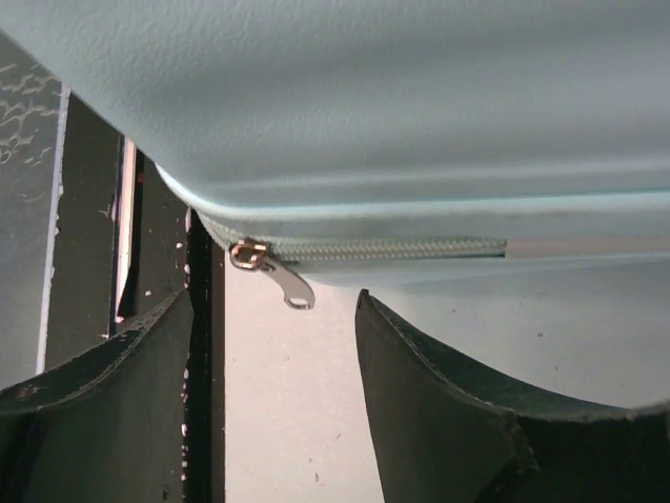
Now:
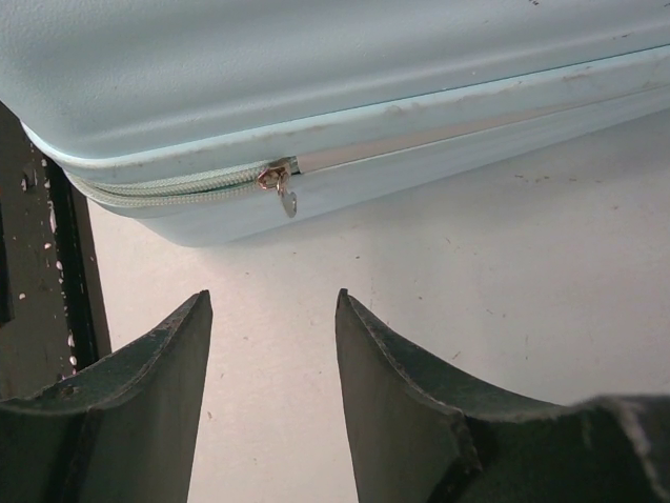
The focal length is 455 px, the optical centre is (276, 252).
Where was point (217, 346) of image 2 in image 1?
[338, 400]
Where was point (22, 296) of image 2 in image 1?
[148, 293]
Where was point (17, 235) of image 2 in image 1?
[153, 228]
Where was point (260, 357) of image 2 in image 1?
hidden
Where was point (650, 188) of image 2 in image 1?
out of view
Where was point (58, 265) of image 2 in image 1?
[186, 268]
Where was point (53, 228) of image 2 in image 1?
[187, 227]
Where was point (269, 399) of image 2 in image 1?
hidden
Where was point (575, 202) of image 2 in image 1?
out of view
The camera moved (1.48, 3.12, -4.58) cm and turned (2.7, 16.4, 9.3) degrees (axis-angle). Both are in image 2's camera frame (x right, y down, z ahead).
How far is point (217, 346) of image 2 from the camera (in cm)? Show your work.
Match in image 1: (338, 400)
Lens distortion: small
With the camera's turn undone = (338, 400) rotated by (-2.7, -16.4, -9.3) degrees = (233, 422)
Disparity in y = 422 - 346 = 76 px
Pixels from centre = 422 - 252 = 170 px
Depth = (focal length * move down - pixels from centre * move ahead) / disparity = (455 * 3.12 - 170 * (-4.58)) / 76 = (1419.6 - (-778.6)) / 76 = 2198.2 / 76 = 28.9 cm
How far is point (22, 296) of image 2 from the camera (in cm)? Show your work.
Match in image 1: (148, 293)
Lens distortion: small
With the camera's turn undone = (148, 293) rotated by (-2.7, -16.4, -9.3) degrees = (2, 356)
Disparity in y = 356 - 296 = 60 px
Pixels from centre = 356 - 252 = 104 px
Depth = (focal length * move down - pixels from centre * move ahead) / disparity = (455 * 3.12 - 104 * (-4.58)) / 60 = (1419.6 - (-476.32)) / 60 = 1895.92 / 60 = 31.6 cm
